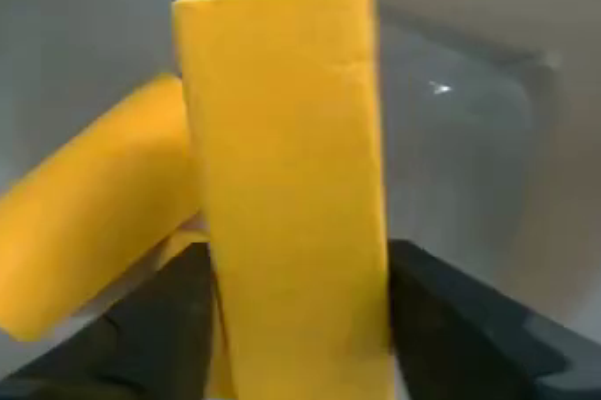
- where's the yellow block near (276, 43) from the tool tip, lateral vertical and depth
Roughly is fine. Don't use digits.
- left by seven millimetres, then up by forty-three millimetres, then back by eleven millimetres
